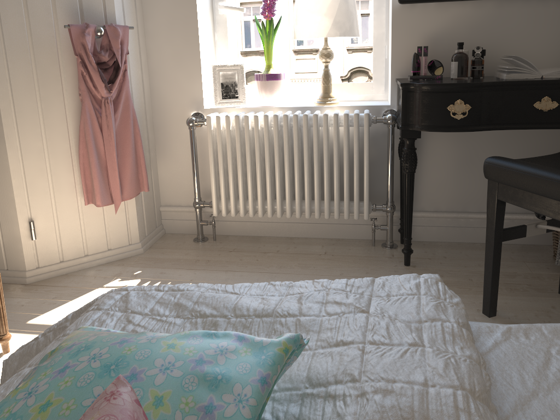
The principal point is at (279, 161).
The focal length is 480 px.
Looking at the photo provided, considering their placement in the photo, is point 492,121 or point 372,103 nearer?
point 492,121

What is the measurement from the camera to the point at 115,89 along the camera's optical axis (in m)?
2.23

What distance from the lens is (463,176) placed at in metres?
2.36

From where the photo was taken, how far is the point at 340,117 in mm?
2286

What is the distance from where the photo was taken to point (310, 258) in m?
2.30

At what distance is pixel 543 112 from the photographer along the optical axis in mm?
1889

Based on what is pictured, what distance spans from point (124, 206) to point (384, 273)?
1.27 metres

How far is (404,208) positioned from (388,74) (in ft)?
2.63

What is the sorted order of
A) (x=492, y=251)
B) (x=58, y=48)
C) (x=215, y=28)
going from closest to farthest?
1. (x=492, y=251)
2. (x=58, y=48)
3. (x=215, y=28)

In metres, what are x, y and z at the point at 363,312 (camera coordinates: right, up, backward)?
(0.13, -0.24, -0.77)

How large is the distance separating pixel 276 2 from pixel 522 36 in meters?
1.22

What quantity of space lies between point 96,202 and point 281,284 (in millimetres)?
1498

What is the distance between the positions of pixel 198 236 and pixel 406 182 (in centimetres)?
113

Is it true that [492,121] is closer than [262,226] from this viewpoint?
Yes

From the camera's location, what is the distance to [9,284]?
2.15 m

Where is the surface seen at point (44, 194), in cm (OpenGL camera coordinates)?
(-105, -15, -214)

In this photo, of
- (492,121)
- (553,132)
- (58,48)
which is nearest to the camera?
(492,121)

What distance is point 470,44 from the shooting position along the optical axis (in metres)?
2.23

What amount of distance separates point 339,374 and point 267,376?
0.15 metres

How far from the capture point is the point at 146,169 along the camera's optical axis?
2511 millimetres

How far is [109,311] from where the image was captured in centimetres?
89

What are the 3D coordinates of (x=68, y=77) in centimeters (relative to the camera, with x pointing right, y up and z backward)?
(-93, 37, -212)

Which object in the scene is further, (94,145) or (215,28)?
(215,28)
